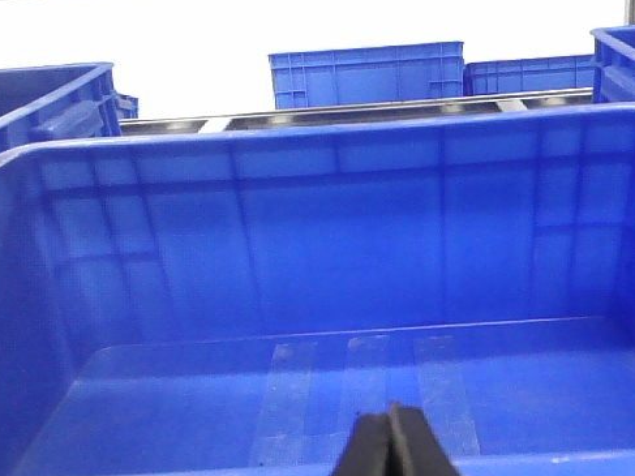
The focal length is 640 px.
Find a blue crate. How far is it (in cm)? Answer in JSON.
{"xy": [410, 71], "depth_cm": 145.2}
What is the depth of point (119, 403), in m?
0.44
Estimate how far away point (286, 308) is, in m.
0.48
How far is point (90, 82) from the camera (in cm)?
65.5
